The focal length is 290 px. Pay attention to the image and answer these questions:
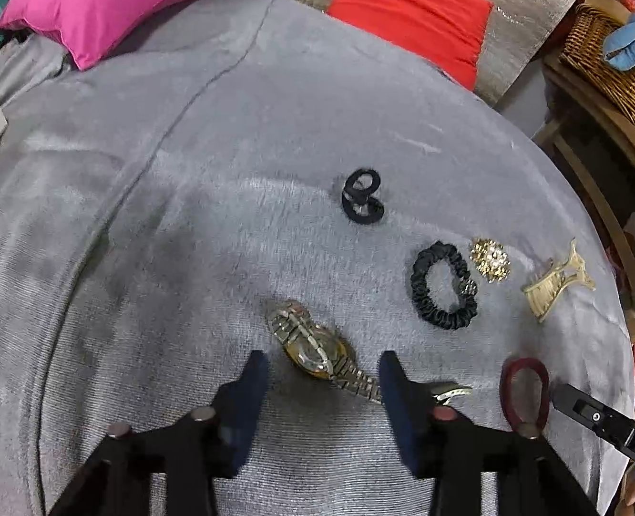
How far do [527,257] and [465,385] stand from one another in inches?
6.17

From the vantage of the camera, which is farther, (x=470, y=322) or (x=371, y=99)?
(x=371, y=99)

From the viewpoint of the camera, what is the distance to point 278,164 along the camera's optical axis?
0.203m

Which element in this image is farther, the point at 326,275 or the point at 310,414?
the point at 326,275

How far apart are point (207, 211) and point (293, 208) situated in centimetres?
5.4

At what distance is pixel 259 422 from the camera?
113mm

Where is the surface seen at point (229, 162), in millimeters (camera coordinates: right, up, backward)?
(-62, 68, -194)

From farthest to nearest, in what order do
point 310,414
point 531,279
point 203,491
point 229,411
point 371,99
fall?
point 371,99
point 531,279
point 310,414
point 229,411
point 203,491

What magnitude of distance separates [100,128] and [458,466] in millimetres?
299

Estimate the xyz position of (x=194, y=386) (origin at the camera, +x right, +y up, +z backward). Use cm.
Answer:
(-5.6, -5.6, -11.4)

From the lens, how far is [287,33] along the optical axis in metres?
0.348

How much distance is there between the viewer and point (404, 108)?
322 mm

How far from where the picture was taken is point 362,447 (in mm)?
115

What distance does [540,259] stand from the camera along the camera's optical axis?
238 mm

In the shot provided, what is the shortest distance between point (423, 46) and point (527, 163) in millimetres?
379

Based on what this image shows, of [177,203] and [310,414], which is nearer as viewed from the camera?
[310,414]

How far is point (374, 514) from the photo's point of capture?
97 millimetres

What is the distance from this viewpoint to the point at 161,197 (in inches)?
6.50

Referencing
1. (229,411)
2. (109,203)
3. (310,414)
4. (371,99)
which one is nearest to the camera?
(229,411)

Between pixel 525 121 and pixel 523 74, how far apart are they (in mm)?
193

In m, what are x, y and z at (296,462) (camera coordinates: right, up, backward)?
(-0.010, -0.089, -0.106)

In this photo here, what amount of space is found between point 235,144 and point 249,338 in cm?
14.6

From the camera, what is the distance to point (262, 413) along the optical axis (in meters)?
0.115
